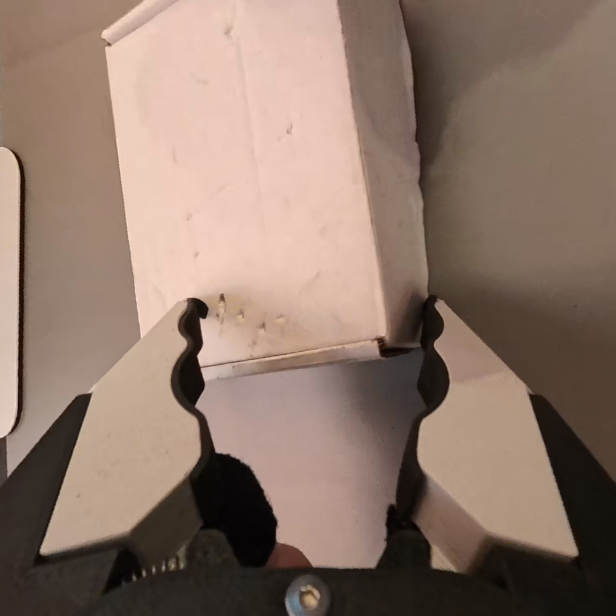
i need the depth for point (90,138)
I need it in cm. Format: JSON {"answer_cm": 26.3}
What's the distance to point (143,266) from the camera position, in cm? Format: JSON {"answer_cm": 16.3}
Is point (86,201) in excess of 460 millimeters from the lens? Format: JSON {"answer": false}
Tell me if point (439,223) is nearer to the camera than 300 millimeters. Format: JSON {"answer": true}
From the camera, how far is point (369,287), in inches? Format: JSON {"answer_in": 4.5}
